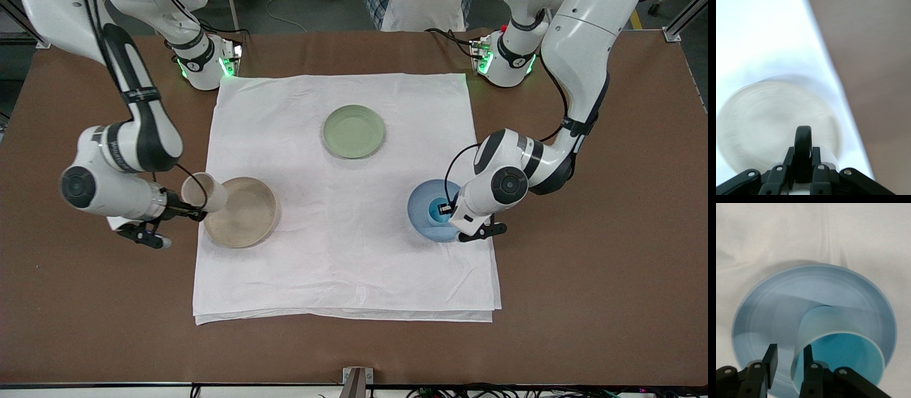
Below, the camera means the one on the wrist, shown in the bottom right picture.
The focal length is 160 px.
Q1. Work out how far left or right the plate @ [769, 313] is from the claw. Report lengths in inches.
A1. Left 1.1 in.

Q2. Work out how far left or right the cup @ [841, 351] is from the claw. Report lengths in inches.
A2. Right 2.3 in.

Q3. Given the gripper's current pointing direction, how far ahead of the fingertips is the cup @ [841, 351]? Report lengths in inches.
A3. 1.0 in.

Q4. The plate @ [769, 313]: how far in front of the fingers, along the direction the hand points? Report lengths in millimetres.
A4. 43 mm.

